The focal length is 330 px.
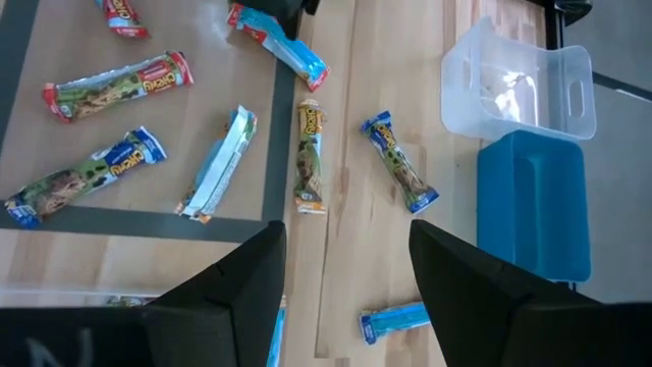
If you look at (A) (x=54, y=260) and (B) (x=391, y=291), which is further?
(B) (x=391, y=291)

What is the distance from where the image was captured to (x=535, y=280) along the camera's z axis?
66 millimetres

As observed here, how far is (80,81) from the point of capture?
31.9cm

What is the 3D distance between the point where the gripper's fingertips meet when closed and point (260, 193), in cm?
27.3

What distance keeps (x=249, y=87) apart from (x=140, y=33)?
0.12 metres

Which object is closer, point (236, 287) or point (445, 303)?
point (236, 287)

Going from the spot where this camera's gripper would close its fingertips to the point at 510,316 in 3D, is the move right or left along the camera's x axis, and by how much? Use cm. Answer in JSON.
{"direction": "right", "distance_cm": 2.3}

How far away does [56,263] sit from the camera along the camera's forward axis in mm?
302

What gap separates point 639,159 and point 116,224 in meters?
2.54

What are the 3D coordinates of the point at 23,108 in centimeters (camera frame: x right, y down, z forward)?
(-28.6, -7.0, 31.3)

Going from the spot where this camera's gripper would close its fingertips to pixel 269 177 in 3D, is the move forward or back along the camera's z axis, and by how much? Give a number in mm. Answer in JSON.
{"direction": "forward", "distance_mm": 267}

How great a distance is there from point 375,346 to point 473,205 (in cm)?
22.8

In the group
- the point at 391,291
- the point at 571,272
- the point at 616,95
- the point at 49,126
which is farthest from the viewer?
the point at 616,95

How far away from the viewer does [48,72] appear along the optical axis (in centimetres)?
32.4

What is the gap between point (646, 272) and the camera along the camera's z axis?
1.75 m

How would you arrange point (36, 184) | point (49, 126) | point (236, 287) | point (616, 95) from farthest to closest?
1. point (616, 95)
2. point (49, 126)
3. point (36, 184)
4. point (236, 287)

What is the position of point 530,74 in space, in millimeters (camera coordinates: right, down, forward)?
(324, -168, 516)

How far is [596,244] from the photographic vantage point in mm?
1674

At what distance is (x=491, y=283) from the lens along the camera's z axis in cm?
6.5

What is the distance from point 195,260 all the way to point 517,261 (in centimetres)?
42.4

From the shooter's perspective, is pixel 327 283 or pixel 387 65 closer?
pixel 327 283

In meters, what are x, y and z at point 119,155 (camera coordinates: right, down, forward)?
(-0.194, -0.025, 0.313)

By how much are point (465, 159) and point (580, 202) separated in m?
0.16

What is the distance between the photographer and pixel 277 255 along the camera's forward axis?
0.286 ft

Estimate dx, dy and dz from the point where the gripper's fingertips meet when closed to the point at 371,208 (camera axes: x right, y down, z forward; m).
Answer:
(0.048, 0.014, 0.299)

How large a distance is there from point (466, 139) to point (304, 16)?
27.7cm

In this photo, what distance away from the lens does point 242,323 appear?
0.06 m
